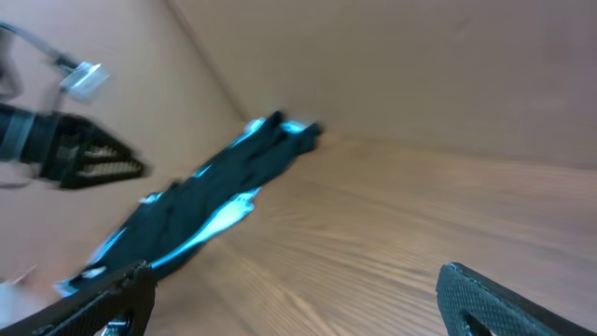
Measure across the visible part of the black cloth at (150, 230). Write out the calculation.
Real size ≈ 59.7 cm
Endpoints: (72, 287), (289, 132)
Size in pixels = √((289 - 72)² + (287 - 132)²) = 267 px
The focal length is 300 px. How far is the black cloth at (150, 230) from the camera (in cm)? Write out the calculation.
Distance from the camera = focal length × real size / size in pixels = 300 × 59.7 / 267 = 67.1 cm
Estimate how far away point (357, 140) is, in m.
0.70
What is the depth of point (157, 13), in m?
0.87
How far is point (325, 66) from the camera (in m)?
0.61
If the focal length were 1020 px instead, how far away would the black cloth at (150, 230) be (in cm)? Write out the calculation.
Distance from the camera = focal length × real size / size in pixels = 1020 × 59.7 / 267 = 228.1 cm
